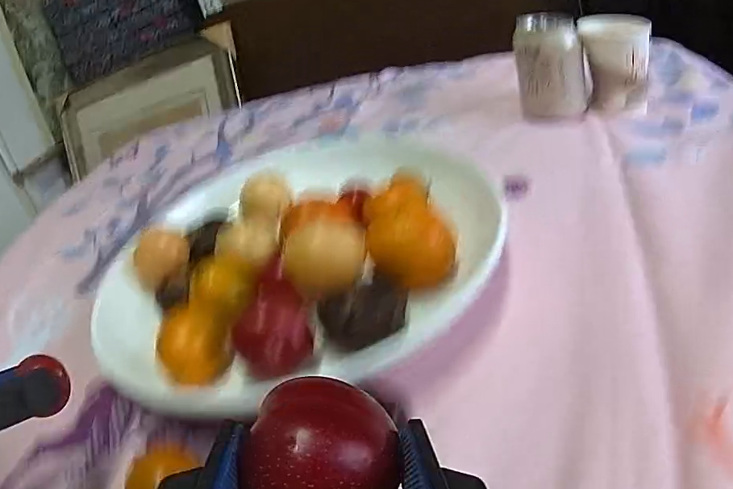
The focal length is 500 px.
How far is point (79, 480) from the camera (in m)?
0.23
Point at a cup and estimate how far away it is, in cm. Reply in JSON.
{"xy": [614, 43], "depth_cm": 33.0}
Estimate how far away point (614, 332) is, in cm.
20.7
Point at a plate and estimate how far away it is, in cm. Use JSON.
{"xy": [126, 315], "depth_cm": 30.3}
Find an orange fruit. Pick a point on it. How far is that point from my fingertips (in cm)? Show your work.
Where the fingertips would meet: at (328, 445), depth ≈ 12.9 cm
Orange fruit: at (412, 243), depth ≈ 23.9 cm
Forward = object depth - fingertip depth = 23.9 - 12.9 = 11.0 cm
Right of the fingertips ≈ 4.2 cm
Down from the fingertips ≈ -6.8 cm
Distance = √(forward² + right² + down²) = √(11.0² + 4.2² + (-6.8)²) = 13.6 cm
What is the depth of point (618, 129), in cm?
35.3
